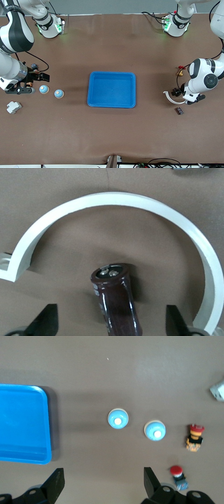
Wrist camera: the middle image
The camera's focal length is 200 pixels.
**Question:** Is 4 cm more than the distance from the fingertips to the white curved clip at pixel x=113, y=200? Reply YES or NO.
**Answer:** NO

